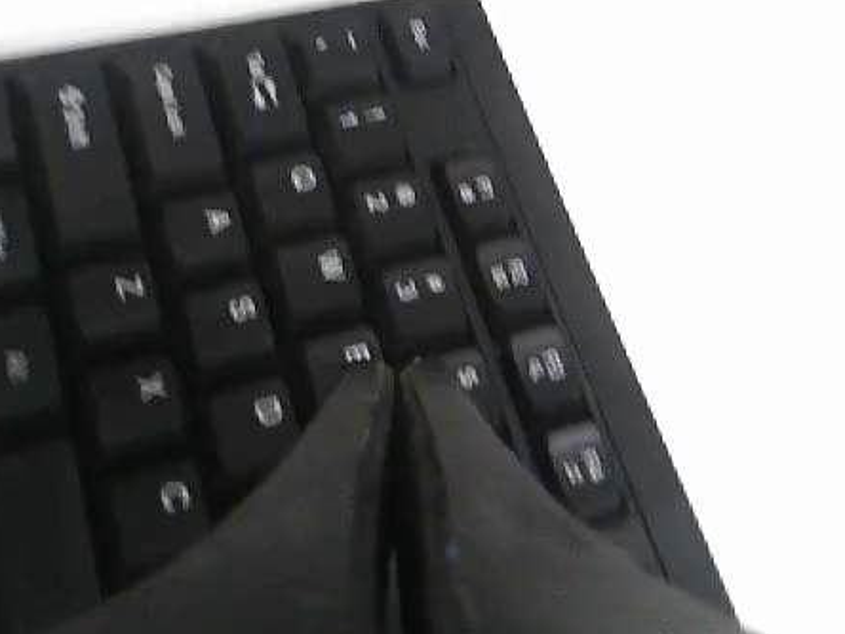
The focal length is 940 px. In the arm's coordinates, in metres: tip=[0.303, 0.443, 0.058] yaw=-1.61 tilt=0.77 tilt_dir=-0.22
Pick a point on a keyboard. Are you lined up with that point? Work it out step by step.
Keyboard: at (124, 254)
Going straight down, the gripper lands at: (323, 522)
Offset right in the image ≈ -0.042 m
Offset up in the image ≈ 0.046 m
Image right, in the arm's axes = (cos(yaw), sin(yaw)) = (cos(-1.61), sin(-1.61)) = (-0.039, -0.999)
Image up, in the arm's axes = (-sin(yaw), cos(yaw)) = (0.999, -0.039)
Move = offset right × image right + offset up × image up = -0.042 × (-0.039, -0.999) + 0.046 × (0.999, -0.039) = (0.048, 0.040) m
Target = tip + move = (0.303, 0.443) + (0.048, 0.040) = (0.351, 0.483) m
Length of the move = √(0.048² + 0.040²) = 0.062 m
Lined up (within 0.02 m)? 0.062 ≥ 0.02, so no
